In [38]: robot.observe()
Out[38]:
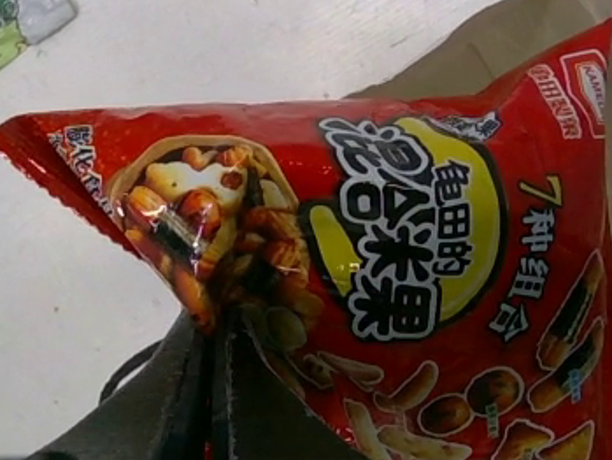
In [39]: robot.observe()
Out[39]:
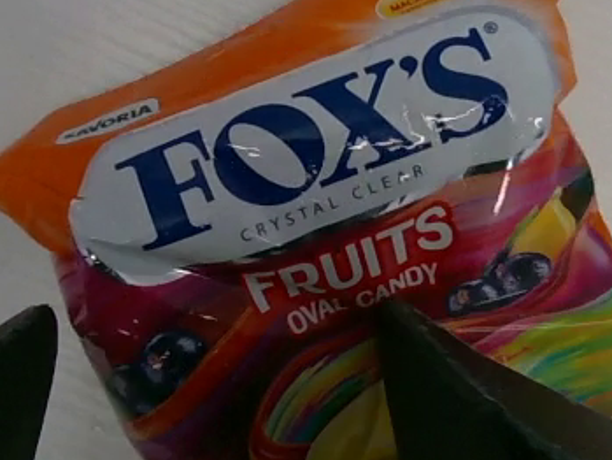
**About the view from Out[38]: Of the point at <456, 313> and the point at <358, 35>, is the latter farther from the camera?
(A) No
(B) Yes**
(B) Yes

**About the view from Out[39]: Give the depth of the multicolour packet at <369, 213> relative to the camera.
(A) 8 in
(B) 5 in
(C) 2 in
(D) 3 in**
(B) 5 in

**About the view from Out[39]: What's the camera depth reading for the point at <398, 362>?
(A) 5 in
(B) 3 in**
(A) 5 in

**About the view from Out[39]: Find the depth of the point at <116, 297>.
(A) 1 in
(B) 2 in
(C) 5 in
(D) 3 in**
(C) 5 in

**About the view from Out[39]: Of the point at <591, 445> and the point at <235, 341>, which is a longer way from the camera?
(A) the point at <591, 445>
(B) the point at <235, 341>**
(B) the point at <235, 341>

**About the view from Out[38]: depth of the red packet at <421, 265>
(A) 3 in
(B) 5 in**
(B) 5 in

